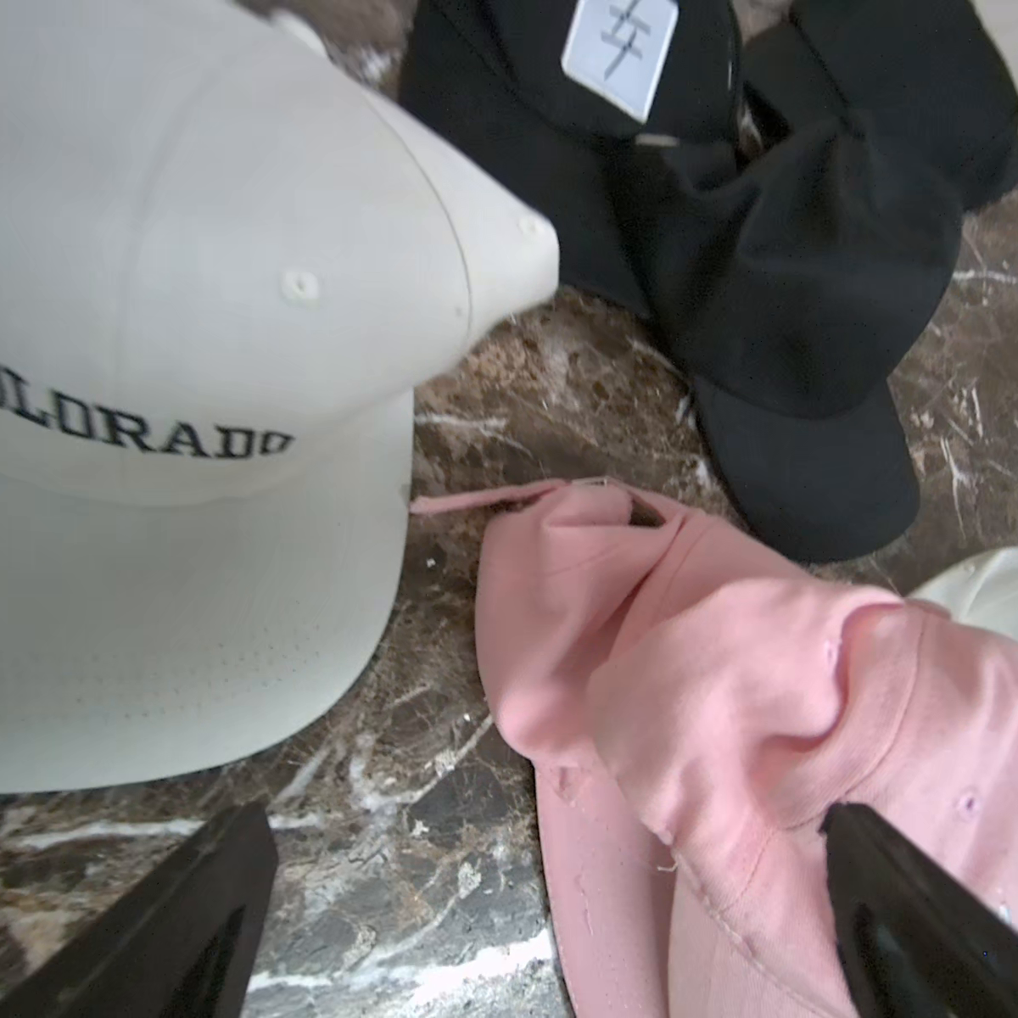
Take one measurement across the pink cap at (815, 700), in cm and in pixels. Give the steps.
Actual size ≈ 16.5 cm
Edge pixels: (537, 789), (1008, 639)
Size in pixels = √((1008 - 537)² + (789 - 639)²) = 494 px
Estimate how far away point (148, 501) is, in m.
0.174
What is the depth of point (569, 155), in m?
0.269
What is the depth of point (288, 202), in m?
0.121
